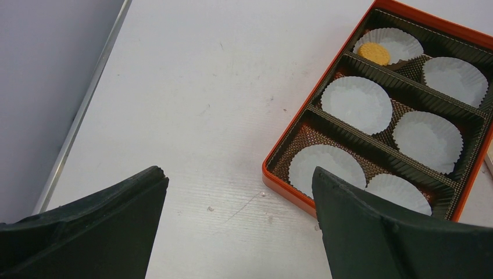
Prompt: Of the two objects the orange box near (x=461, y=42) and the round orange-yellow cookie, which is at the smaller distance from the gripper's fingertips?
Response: The round orange-yellow cookie.

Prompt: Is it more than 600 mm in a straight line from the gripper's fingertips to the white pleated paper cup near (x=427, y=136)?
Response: Nope.

